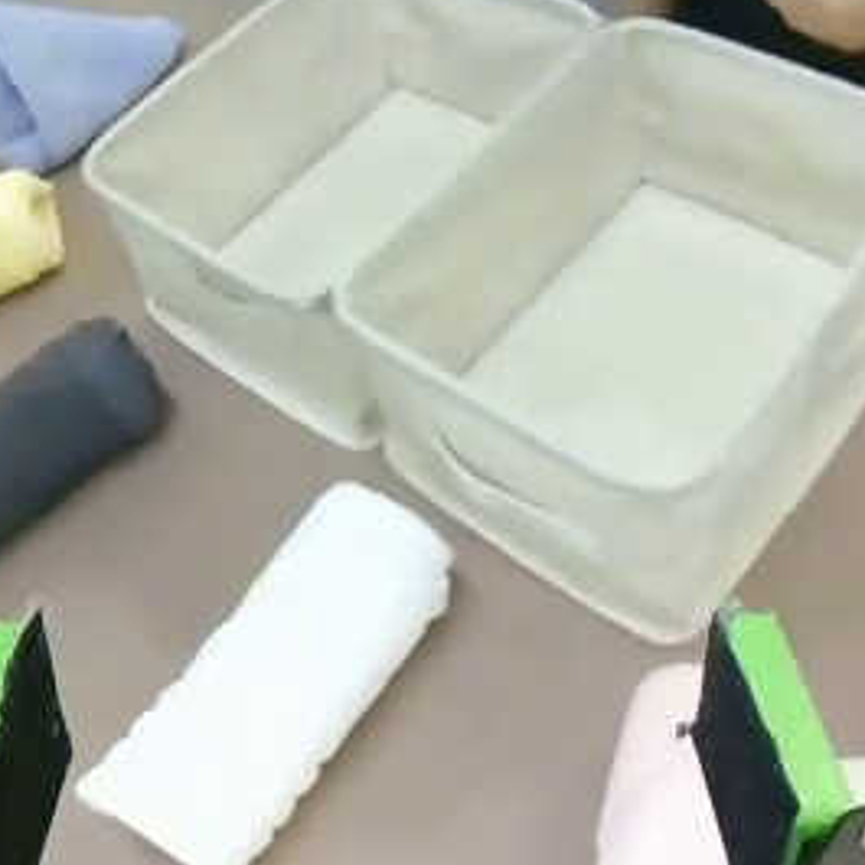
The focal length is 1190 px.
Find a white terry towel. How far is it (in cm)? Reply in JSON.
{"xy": [210, 768], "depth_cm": 53.0}
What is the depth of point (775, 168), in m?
0.674
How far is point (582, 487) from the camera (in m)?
0.515
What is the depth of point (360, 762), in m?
0.584
